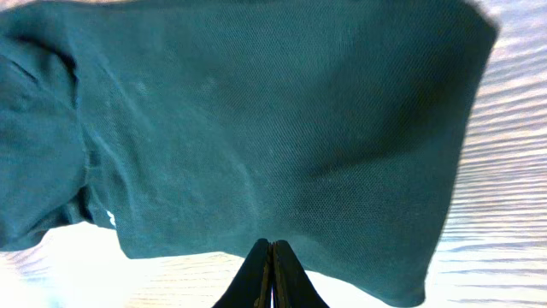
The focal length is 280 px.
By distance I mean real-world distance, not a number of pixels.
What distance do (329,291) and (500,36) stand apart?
17.9cm

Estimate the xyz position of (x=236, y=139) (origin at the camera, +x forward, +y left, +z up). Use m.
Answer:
(0.157, 0.019, 0.008)

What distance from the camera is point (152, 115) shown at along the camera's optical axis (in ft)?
0.552

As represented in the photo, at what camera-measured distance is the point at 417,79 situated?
122 millimetres

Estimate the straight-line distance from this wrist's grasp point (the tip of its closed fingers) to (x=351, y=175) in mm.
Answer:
70

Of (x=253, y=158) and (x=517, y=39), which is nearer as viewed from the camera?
(x=517, y=39)

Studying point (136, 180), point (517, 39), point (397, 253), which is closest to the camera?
point (517, 39)

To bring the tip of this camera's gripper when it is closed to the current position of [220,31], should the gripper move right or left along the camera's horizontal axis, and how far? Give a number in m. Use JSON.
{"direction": "left", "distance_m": 0.025}

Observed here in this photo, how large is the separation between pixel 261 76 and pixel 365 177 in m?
0.074

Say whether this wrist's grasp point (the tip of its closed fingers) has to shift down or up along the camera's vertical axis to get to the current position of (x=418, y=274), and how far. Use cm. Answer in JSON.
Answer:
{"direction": "down", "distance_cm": 3.6}

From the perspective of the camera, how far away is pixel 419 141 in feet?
0.437

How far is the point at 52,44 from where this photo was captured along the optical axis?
183 millimetres

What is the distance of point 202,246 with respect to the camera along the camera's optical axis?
19.7 cm

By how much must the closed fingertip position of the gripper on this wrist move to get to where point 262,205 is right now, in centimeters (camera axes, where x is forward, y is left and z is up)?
(7.1, 0.5, 0.3)

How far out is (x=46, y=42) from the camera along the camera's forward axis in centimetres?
18.3

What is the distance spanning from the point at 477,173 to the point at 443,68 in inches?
2.23

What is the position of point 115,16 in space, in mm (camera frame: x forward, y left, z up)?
(155, 88, 77)

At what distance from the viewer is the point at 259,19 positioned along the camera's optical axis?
0.133 m

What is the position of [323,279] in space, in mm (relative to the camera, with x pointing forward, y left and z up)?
(197, -38, -90)

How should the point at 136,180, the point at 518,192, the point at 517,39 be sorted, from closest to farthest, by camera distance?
the point at 517,39 → the point at 518,192 → the point at 136,180

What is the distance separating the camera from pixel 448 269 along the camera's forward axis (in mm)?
160

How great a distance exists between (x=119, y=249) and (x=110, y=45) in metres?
0.210

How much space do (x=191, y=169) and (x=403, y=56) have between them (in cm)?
13.2

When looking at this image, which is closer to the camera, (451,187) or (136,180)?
(451,187)

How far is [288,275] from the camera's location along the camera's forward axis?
0.218 feet

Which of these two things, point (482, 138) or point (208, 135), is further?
point (208, 135)

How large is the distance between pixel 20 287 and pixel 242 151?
501 millimetres
